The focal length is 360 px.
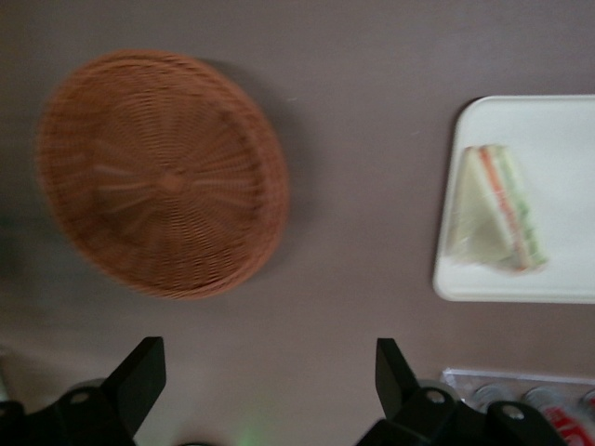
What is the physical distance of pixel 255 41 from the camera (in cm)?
39.6

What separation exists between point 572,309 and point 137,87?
0.636m

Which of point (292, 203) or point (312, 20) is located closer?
point (312, 20)

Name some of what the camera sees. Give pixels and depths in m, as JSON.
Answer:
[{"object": "tray", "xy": [558, 288], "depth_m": 0.488}, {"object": "sandwich", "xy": [493, 208], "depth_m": 0.448}, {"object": "basket", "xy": [163, 172], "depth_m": 0.450}]

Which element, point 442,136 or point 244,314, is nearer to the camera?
point 442,136

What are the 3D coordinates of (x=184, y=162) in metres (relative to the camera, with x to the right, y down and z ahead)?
(-0.142, -0.081, 0.442)

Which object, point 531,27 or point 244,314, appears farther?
point 244,314

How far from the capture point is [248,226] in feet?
1.522

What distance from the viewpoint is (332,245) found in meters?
0.488

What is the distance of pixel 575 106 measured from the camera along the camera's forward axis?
0.400 meters

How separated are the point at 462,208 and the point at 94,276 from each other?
0.525 m

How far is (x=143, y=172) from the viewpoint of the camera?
1.484ft

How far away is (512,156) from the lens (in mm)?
425

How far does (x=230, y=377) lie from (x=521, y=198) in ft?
1.654

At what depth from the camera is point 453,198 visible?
1.467 ft

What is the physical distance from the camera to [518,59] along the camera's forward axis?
0.388 metres

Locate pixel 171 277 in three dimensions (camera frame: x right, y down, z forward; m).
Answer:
(-0.171, 0.066, 0.479)

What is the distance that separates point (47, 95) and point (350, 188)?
386mm
